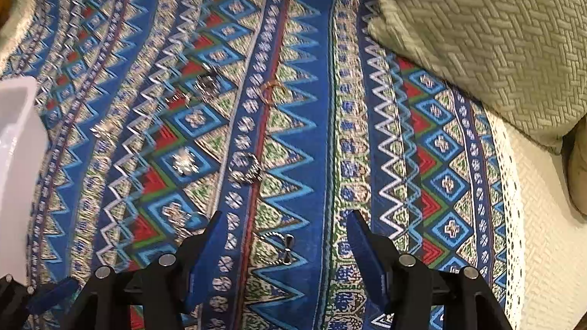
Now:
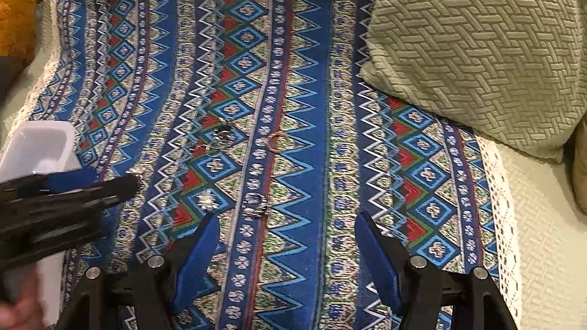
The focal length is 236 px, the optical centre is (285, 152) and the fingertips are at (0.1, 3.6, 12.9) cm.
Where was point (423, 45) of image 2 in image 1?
[443, 6]
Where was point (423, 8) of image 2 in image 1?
out of view
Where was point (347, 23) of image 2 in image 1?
out of view
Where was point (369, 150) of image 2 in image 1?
[379, 110]
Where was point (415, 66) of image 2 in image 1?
[431, 27]
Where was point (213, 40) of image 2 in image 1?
out of view
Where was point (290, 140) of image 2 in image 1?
[288, 91]
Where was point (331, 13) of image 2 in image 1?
out of view
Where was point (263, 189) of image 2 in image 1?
[254, 148]
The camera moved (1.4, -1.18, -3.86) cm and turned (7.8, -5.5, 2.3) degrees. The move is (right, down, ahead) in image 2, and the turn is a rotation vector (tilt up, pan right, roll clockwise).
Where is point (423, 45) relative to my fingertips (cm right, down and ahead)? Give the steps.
In image 1: (443, 6)
Lens distortion: too large to triangulate
Depth by eye ≈ 19.0 cm
Right of the camera ≈ 14.0 cm
Down from the camera ≈ -10.9 cm
Offset = (right, down, depth) - fingertips = (14.0, -10.9, 19.0) - (0.1, 3.6, 12.9) = (13.9, -14.5, 6.1) cm
Is that point where the fingertips would close? no
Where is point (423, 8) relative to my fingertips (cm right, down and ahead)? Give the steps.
In image 1: out of view, so can't triangulate
Depth by eye ≈ 16.6 cm
Right of the camera ≈ 13.4 cm
Down from the camera ≈ -13.9 cm
Offset = (right, down, depth) - fingertips = (13.4, -13.9, 16.6) - (0.1, 3.6, 12.9) = (13.3, -17.5, 3.7) cm
Is that point where the fingertips would close? no
